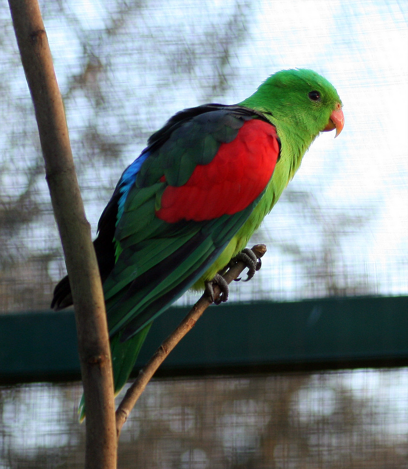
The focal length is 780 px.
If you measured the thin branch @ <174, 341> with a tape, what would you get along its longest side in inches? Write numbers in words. Six inches
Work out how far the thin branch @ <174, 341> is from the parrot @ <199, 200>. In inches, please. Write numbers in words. Five inches
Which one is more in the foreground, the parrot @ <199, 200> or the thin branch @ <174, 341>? The thin branch
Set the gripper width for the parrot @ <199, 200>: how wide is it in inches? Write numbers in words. Five inches
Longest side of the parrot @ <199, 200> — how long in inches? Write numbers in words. Twelve inches
